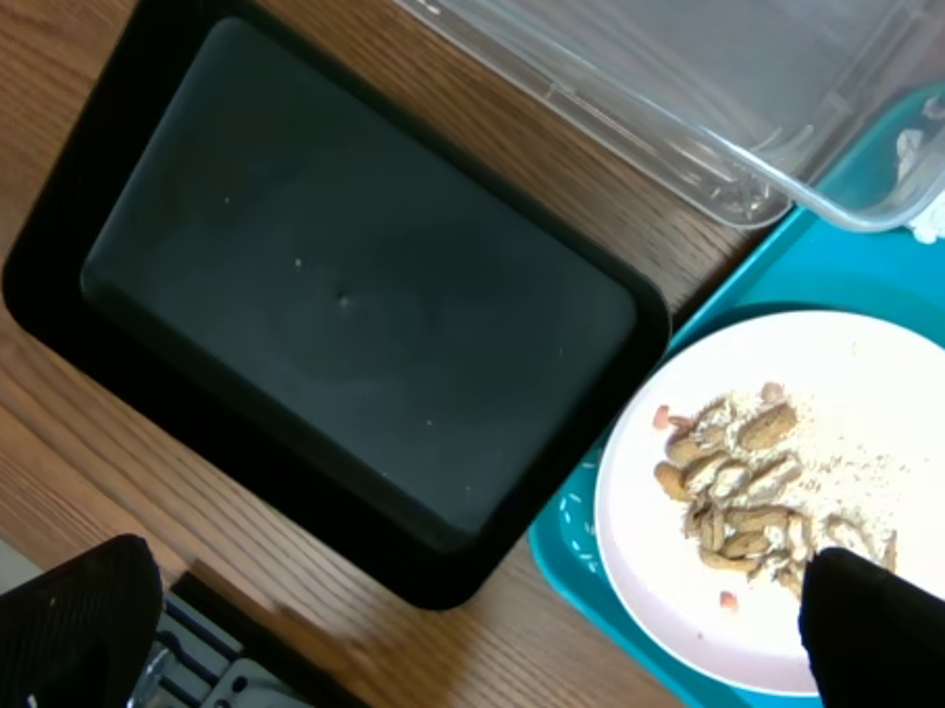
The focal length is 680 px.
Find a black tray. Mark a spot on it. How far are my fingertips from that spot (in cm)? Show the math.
Where the fingertips would meet: at (476, 574), depth ≈ 9.5 cm
Black tray: at (279, 267), depth ≈ 33.7 cm
Ahead = object depth - fingertip depth = 33.7 - 9.5 = 24.2 cm
Right of the fingertips ≈ -10.0 cm
Down from the fingertips ≈ -6.7 cm
Total distance = √(ahead² + right² + down²) = √(24.2² + (-10.0)² + (-6.7)²) = 27.0 cm
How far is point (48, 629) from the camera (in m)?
0.072
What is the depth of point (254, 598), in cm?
37.4
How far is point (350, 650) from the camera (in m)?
0.373
